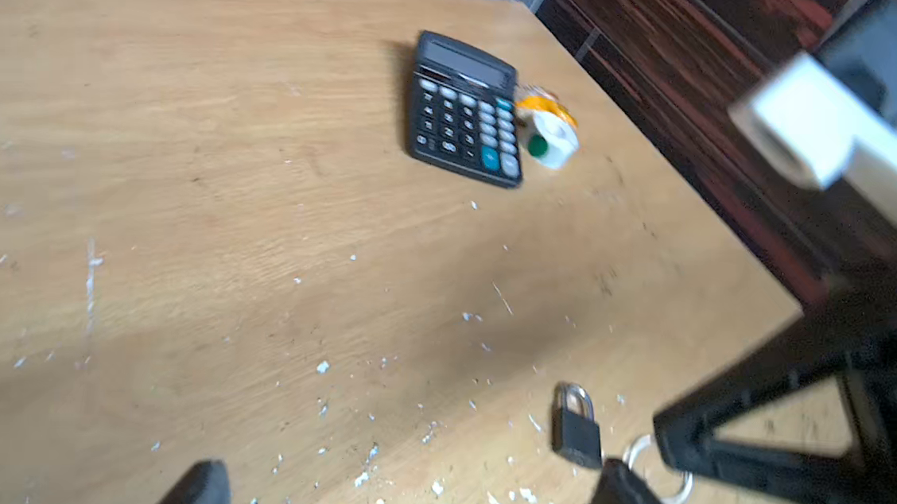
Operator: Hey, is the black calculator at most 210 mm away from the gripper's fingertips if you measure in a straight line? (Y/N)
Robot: N
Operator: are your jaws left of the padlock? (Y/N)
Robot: Y
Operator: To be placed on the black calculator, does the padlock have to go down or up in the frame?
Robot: Up
